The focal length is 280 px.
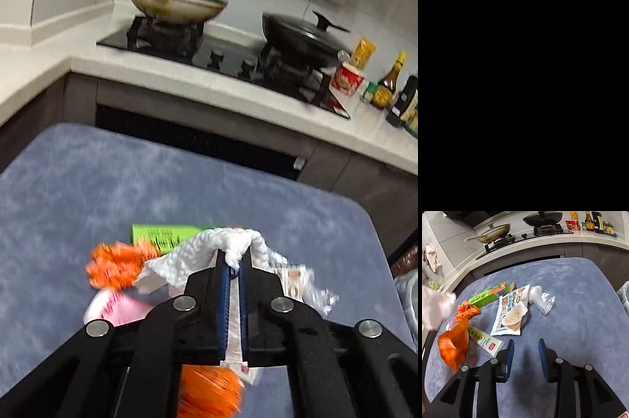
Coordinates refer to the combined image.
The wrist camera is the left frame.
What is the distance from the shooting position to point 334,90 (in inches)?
36.85

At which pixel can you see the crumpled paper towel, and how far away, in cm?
[201,257], 14.8 cm

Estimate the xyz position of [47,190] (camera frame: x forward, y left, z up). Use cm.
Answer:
(37.6, 24.4, 2.0)

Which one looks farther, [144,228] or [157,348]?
[144,228]

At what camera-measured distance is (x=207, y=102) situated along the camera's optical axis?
62.8cm

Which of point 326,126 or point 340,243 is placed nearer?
point 340,243

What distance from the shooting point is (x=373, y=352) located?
0.06 meters

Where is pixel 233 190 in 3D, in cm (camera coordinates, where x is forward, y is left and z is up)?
(47.9, -4.2, 3.1)

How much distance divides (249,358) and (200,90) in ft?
2.03

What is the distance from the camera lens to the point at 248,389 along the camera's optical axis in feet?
0.85

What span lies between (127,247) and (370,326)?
0.872 feet

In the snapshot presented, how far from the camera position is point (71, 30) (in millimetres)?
675

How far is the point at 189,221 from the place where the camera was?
0.41m

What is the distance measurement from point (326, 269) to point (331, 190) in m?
0.48

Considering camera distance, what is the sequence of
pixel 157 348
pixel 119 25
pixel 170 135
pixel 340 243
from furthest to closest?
pixel 119 25 > pixel 170 135 > pixel 340 243 > pixel 157 348

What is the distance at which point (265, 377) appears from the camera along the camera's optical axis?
27.2 centimetres

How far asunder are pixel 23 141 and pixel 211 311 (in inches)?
23.24

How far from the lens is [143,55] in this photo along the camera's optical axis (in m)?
0.64
